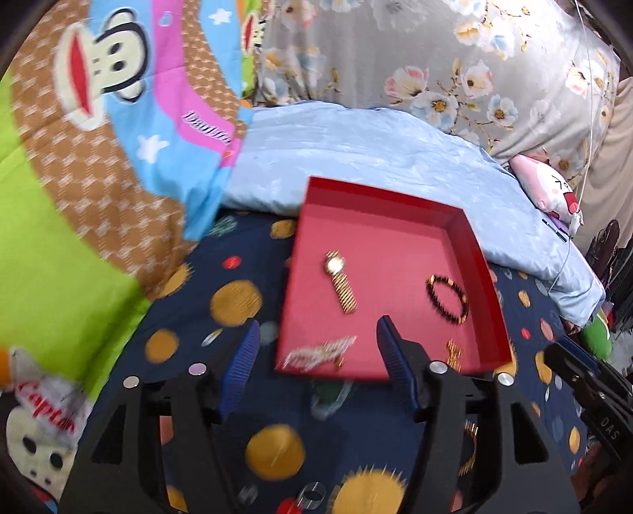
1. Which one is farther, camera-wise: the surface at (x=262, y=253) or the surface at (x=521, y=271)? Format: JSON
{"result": "surface at (x=521, y=271)"}
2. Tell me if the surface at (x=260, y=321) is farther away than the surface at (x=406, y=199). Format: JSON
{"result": false}
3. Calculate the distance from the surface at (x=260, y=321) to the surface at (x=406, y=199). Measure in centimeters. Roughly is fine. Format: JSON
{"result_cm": 25}
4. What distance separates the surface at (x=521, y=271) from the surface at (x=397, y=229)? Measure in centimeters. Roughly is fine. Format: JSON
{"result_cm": 31}
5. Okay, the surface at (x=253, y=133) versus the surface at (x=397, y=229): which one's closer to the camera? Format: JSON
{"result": "surface at (x=397, y=229)"}
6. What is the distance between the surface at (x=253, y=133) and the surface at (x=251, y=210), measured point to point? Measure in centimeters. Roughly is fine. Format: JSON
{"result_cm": 30}
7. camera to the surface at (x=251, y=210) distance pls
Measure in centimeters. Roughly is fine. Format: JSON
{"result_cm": 37}
